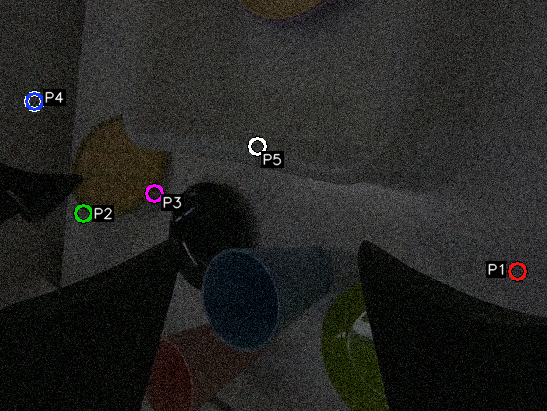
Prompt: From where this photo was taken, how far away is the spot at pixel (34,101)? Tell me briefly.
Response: 0.682 m from the camera.

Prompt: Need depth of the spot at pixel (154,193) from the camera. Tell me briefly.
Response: 0.547 m or so.

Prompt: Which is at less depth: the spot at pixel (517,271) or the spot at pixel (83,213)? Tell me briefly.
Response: The spot at pixel (517,271), it seems.

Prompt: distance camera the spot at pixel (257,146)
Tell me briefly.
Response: Around 0.276 m.

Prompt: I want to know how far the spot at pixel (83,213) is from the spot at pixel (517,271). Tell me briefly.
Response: Approximately 0.722 m.

